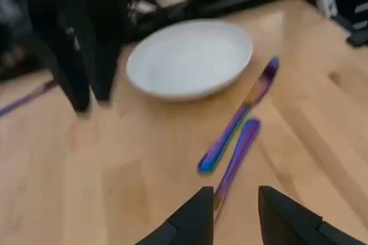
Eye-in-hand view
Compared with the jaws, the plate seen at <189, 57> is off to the left.
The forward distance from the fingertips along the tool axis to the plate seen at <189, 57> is 370 mm.
